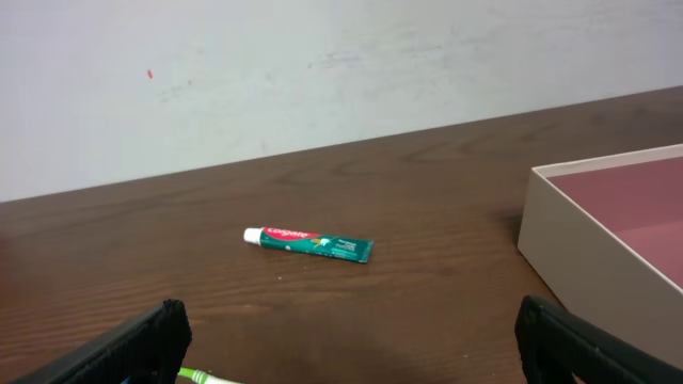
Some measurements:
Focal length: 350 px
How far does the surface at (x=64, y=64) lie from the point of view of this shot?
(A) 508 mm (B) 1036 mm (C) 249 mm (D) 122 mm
(A)
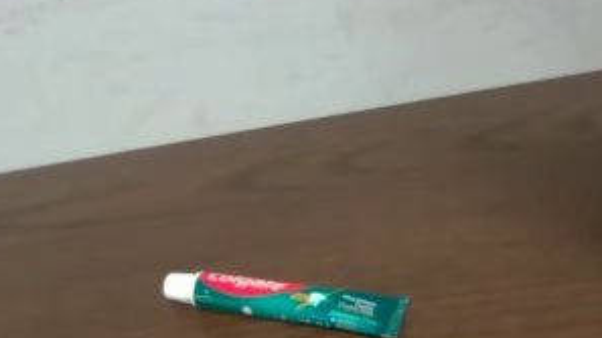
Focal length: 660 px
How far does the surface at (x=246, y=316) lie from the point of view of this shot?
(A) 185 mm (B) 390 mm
(B)
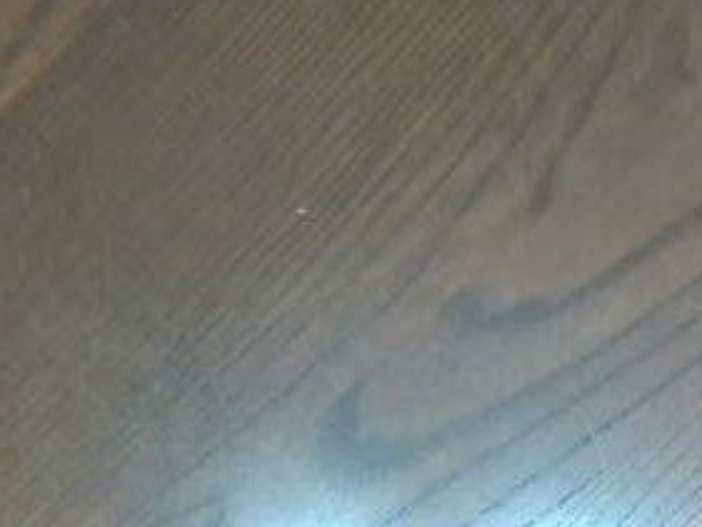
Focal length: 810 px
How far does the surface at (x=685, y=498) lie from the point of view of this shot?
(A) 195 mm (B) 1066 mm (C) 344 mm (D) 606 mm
(C)
